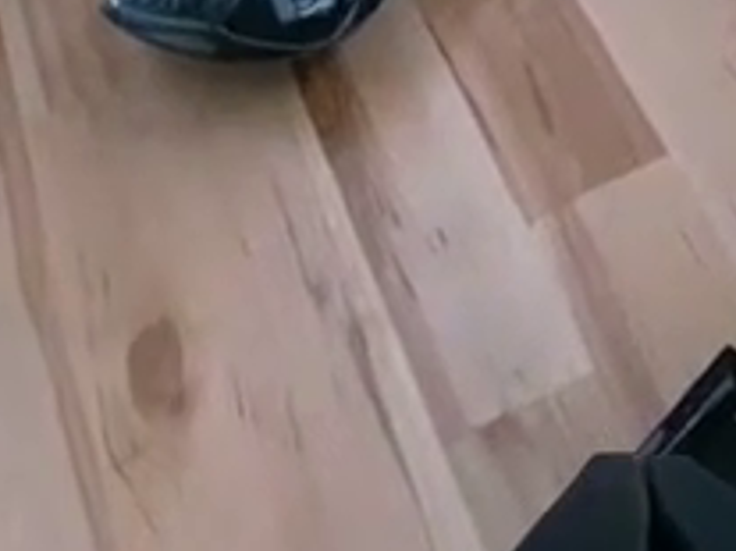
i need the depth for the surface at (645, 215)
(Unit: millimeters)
300
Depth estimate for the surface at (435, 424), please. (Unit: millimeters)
292
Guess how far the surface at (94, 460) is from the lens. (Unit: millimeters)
321
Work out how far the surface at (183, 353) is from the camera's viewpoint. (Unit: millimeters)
327
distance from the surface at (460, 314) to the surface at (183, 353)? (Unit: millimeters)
79
